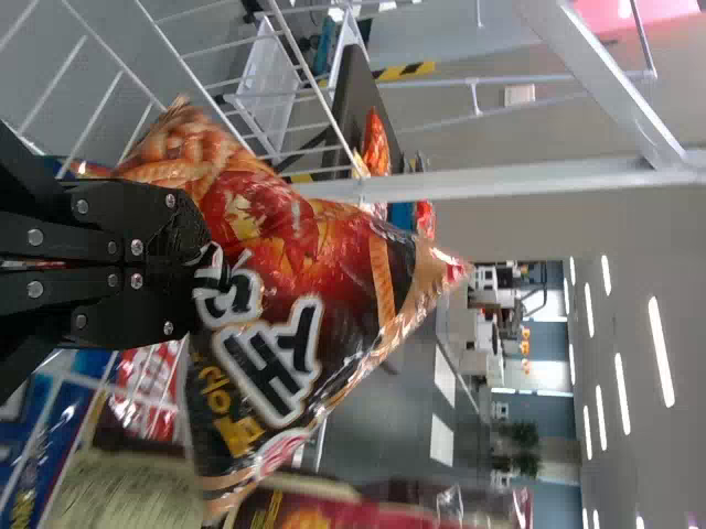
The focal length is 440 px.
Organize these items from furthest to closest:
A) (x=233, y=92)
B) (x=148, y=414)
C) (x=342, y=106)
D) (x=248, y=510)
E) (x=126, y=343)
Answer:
(x=233, y=92) → (x=342, y=106) → (x=148, y=414) → (x=248, y=510) → (x=126, y=343)

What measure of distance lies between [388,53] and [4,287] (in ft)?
7.707

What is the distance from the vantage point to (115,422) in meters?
0.236

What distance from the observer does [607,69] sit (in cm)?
21.4

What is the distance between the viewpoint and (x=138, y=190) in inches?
5.02

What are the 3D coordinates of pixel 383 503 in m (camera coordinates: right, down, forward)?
(0.011, 0.108, 0.192)

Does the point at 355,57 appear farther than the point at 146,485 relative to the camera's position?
Yes

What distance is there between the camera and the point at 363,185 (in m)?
0.342

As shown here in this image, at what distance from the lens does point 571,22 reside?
0.197 meters

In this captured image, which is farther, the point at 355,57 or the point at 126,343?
the point at 355,57

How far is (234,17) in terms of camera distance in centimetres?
187.8

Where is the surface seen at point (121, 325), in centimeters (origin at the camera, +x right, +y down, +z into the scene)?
(-6.7, 1.8, 12.2)

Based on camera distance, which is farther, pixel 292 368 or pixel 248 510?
pixel 248 510

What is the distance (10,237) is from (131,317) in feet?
0.132

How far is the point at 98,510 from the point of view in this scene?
0.184 m

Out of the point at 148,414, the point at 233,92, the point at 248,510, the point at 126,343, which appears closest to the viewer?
the point at 126,343

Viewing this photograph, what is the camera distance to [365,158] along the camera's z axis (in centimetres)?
105.1

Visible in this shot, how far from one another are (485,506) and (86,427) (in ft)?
0.658

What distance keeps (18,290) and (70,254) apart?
1.5cm

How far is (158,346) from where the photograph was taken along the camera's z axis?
282mm

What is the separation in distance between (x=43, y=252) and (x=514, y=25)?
2.184 m

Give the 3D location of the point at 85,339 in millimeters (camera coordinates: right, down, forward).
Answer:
(-71, 20, 112)

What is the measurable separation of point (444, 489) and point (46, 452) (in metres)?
0.211
